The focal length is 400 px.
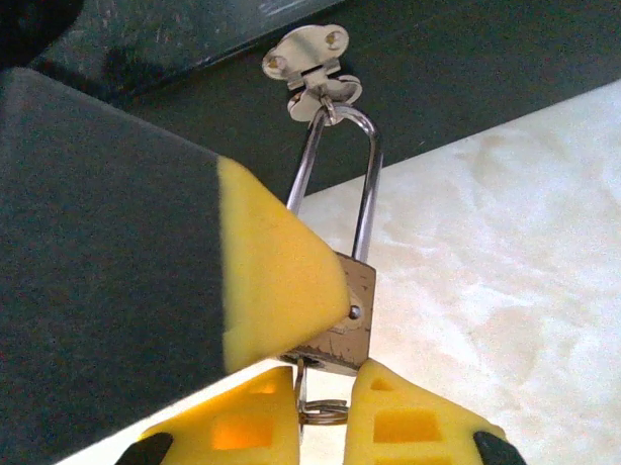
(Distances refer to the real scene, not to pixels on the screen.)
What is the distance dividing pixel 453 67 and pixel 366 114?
32 mm

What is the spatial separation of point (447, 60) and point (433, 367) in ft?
0.34

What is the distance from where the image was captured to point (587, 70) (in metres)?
0.15

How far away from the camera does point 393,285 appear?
154 mm

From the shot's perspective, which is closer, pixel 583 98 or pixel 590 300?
pixel 590 300

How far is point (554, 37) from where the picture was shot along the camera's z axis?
0.420 feet

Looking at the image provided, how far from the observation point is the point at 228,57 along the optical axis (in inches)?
4.27

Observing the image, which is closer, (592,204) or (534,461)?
(534,461)

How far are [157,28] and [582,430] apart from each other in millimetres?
178

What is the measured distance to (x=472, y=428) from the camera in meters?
0.06

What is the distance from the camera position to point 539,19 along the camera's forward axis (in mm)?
120

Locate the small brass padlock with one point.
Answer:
(343, 326)

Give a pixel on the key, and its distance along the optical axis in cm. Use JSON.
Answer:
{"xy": [300, 382], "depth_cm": 8.3}

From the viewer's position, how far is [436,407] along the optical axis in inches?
2.78

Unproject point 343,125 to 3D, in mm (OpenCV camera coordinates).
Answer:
(12, -38, 144)

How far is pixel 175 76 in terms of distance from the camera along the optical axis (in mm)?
109

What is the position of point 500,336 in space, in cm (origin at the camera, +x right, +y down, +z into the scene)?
(6.7, 3.6, 13.8)

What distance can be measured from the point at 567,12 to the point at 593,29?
0.055ft
